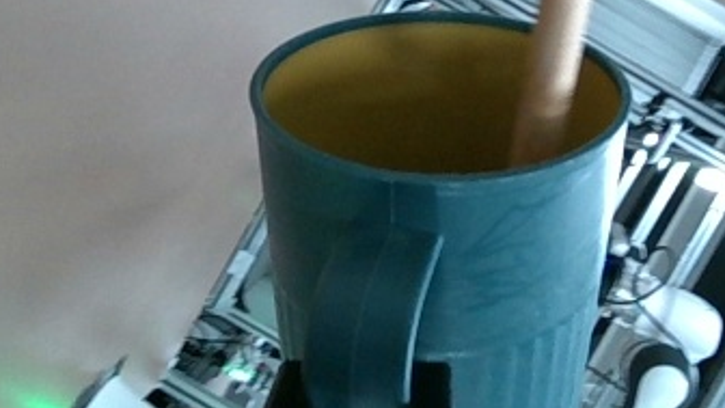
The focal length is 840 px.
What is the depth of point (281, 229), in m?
0.163
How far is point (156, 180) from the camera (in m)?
1.003
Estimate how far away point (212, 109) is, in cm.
107.2
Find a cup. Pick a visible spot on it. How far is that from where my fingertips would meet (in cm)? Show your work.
Where the fingertips would meet: pixel (361, 407), depth ~ 16.4 cm
Cup: pixel (415, 249), depth ~ 14.0 cm
Ahead = object depth - fingertip depth = 14.0 - 16.4 = -2.4 cm
Right of the fingertips ~ 1.0 cm
Down from the fingertips ~ -3.6 cm
Straight-line distance = sqrt(ahead**2 + right**2 + down**2) = sqrt((-2.4)**2 + 1.0**2 + (-3.6)**2) = 4.4 cm
